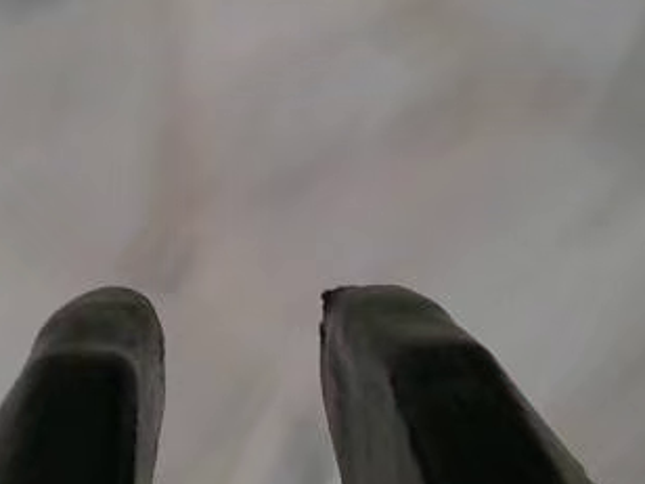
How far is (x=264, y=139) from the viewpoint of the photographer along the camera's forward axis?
32.13 inches

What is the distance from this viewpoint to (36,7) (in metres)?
0.816

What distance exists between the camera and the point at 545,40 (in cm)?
88.1

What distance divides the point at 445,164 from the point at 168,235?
279 millimetres

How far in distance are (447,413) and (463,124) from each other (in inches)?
31.78

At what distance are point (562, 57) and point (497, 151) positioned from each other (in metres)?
0.119

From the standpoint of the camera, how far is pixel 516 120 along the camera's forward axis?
2.841 feet

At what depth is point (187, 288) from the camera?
2.434 ft

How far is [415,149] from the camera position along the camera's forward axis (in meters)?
0.843

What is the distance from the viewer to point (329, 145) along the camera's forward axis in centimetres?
82.7

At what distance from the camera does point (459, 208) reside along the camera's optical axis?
2.760 feet

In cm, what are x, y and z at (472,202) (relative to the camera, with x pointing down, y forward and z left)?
(-3.8, 84.5, -14.1)

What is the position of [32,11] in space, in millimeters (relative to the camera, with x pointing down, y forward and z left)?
(-228, 814, 288)

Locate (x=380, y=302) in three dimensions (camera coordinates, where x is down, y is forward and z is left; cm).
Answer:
(0.6, 8.9, -0.6)

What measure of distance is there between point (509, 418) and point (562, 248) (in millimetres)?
818

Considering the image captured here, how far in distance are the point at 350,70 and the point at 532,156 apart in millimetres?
197

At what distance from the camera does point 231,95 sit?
2.694ft
